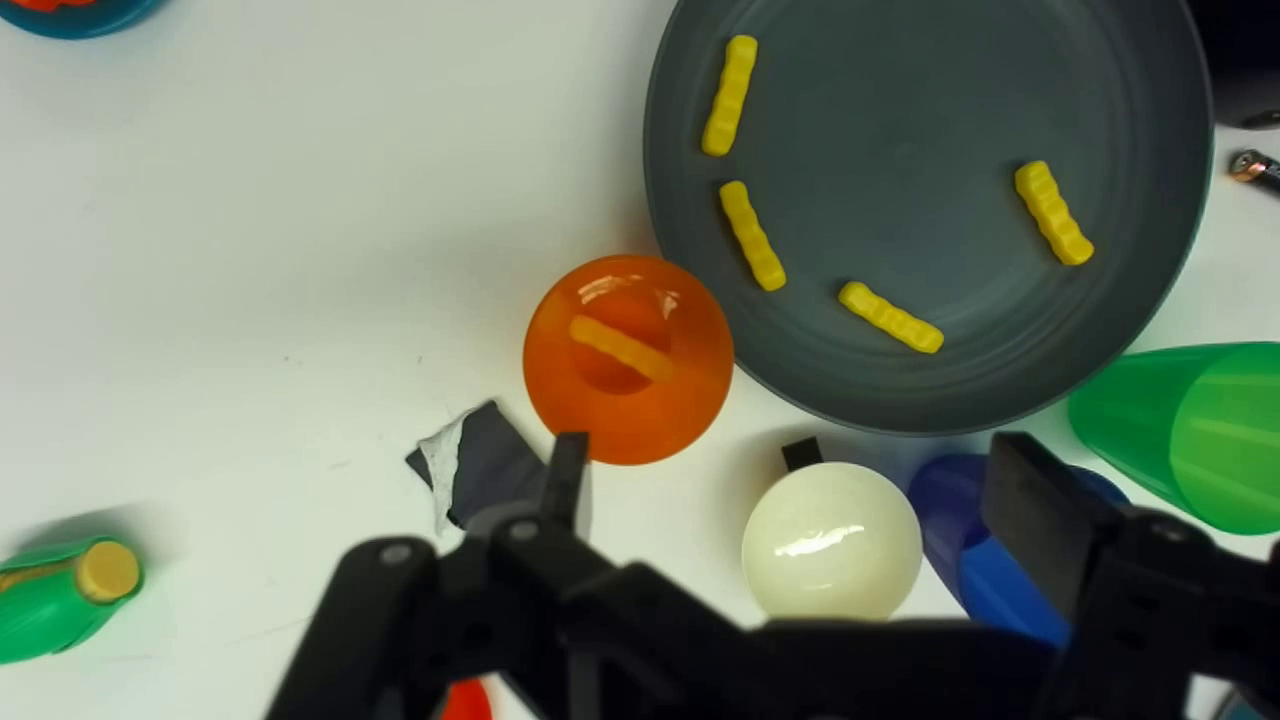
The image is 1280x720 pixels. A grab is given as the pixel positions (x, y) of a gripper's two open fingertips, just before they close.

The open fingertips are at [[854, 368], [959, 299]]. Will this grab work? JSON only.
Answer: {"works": false, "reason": "blocked"}

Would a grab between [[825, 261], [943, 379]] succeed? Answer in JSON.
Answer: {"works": false, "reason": "blocked"}

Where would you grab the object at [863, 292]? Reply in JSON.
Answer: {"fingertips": [[861, 352], [910, 284]]}

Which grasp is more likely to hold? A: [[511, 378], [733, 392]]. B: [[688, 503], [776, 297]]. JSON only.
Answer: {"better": "A", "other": "slips"}

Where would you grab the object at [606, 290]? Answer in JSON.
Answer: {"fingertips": [[516, 394], [732, 314]]}

